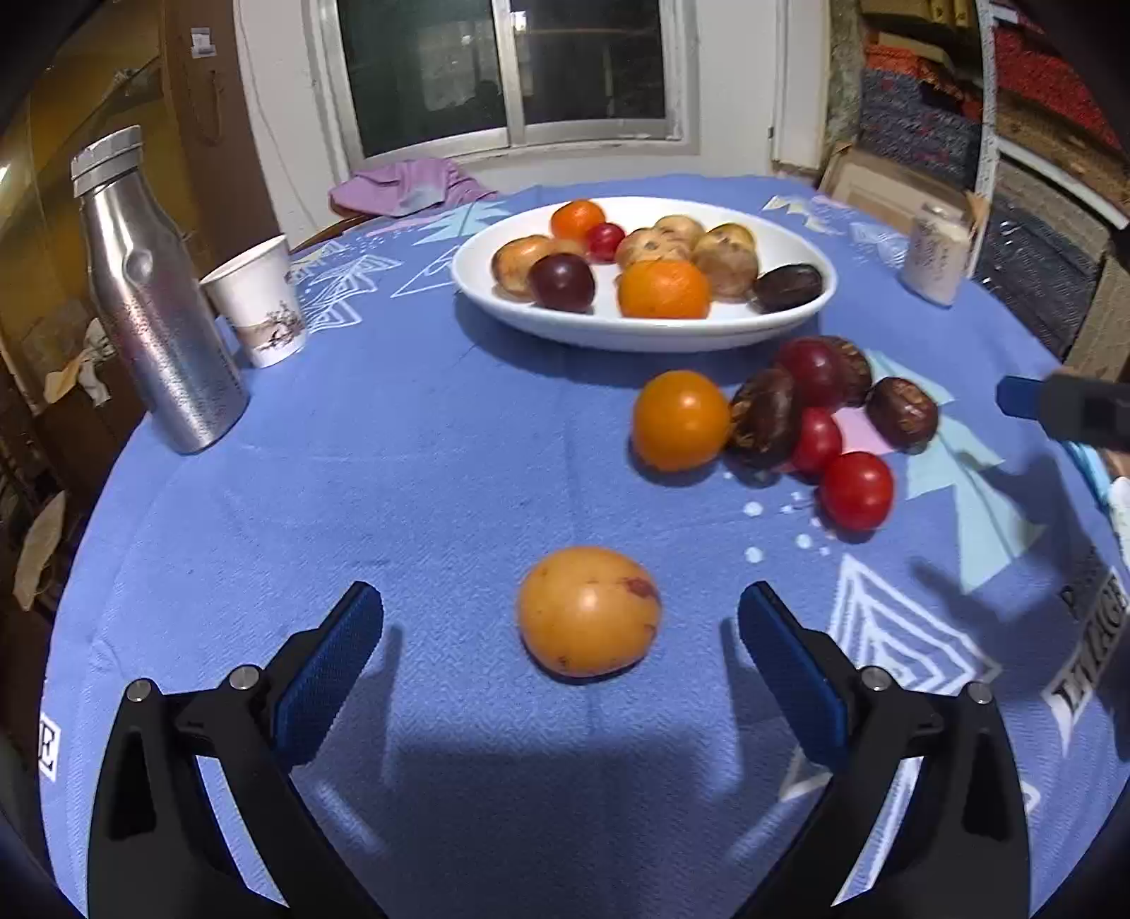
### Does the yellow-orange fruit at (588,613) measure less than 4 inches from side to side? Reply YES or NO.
YES

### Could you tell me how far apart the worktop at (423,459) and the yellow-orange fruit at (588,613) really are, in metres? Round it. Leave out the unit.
0.11

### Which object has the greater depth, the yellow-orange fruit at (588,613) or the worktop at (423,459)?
worktop

